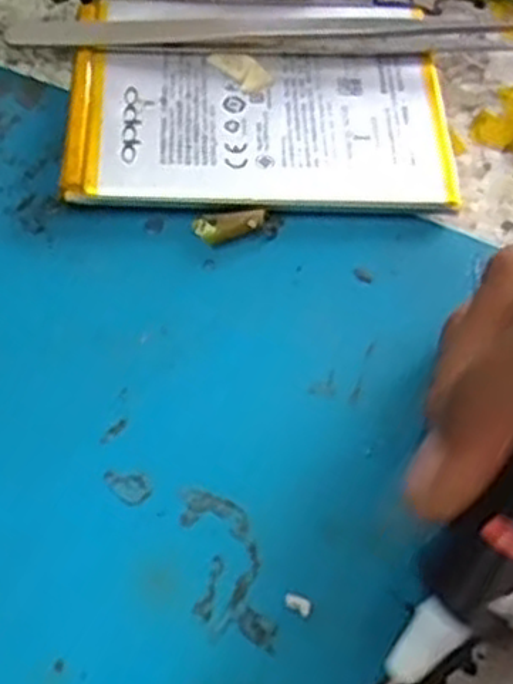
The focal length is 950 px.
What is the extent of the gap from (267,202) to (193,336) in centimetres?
3.5

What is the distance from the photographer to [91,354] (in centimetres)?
18.8

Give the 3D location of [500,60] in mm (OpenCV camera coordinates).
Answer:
(60, -70, 234)

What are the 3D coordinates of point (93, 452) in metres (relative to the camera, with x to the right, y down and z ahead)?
(-0.031, 0.021, 0.180)

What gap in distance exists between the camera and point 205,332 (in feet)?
0.633

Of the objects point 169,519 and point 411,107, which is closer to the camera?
point 169,519

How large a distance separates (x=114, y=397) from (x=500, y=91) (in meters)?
0.122

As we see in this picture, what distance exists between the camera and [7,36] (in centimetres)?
22.6

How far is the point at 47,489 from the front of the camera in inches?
6.95

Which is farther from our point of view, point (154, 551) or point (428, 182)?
point (428, 182)

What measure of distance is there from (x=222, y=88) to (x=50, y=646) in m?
0.125

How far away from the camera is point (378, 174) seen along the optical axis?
0.210 m

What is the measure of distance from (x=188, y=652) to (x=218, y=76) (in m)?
0.126

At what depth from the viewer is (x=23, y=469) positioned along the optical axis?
0.582 ft

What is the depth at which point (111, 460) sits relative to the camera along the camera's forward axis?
0.180 m

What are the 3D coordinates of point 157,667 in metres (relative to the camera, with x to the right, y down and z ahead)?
(-0.017, 0.054, 0.165)

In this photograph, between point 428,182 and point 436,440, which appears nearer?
point 436,440

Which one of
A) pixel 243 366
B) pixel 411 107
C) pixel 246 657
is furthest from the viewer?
pixel 411 107

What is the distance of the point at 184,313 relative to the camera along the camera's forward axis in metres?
0.195

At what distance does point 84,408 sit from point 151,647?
0.045 meters

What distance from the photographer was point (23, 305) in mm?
191

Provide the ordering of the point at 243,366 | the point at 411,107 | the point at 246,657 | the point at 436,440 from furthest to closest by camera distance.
the point at 411,107, the point at 243,366, the point at 246,657, the point at 436,440

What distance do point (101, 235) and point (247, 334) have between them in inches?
1.53
